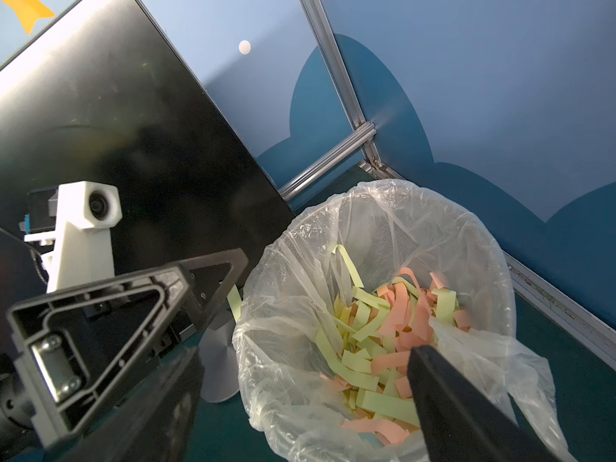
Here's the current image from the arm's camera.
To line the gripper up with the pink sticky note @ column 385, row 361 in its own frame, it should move 4.4 inches right and 8.7 inches down.
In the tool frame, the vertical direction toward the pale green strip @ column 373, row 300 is down.
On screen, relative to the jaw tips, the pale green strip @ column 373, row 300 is higher.
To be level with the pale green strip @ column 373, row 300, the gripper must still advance 9.8 inches.
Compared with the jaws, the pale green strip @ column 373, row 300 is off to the right.
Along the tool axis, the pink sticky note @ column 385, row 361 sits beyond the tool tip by 6.5 inches.
